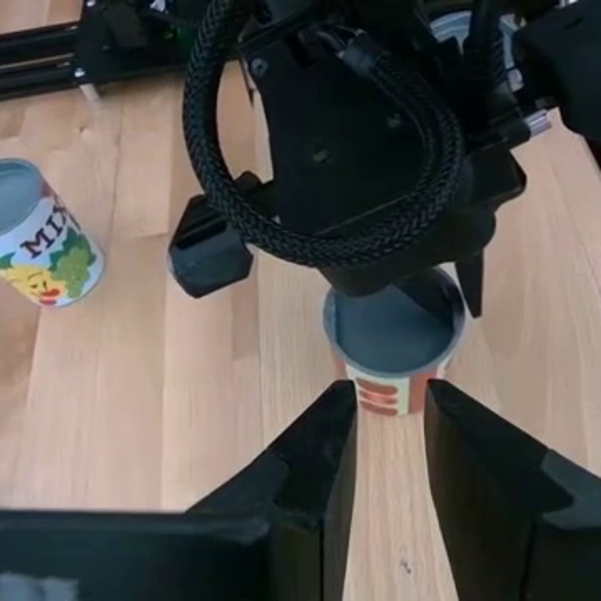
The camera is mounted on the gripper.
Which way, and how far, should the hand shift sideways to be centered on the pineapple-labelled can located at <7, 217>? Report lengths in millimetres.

Left 212 mm

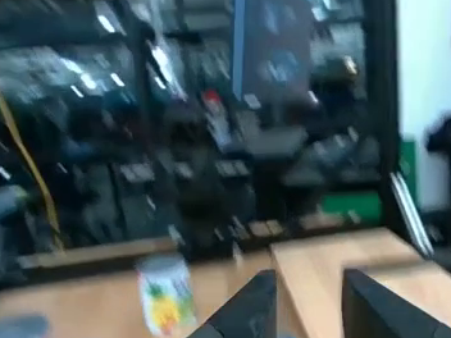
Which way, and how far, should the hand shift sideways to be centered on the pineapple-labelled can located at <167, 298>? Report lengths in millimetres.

Left 139 mm

